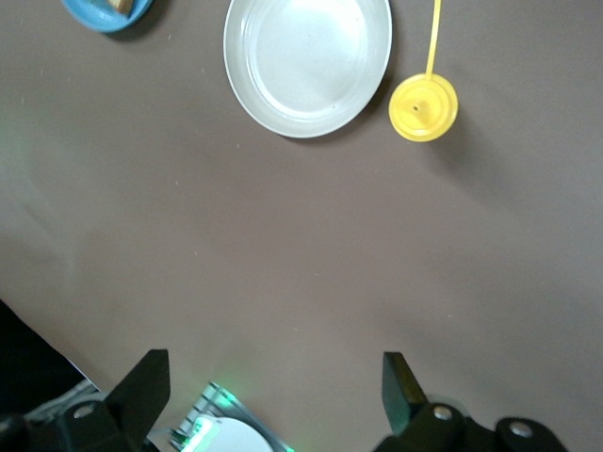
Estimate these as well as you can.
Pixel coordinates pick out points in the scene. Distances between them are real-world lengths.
Straight-line distance, point (174, 242) to point (154, 340): 20.9 centimeters.
Point (286, 164) is at a depth of 46.5 centimeters.
Of point (562, 212) and point (174, 242), the shallower in depth is point (562, 212).
The depth of point (196, 225) exceeds that of point (480, 79) by 19.1 centimeters.
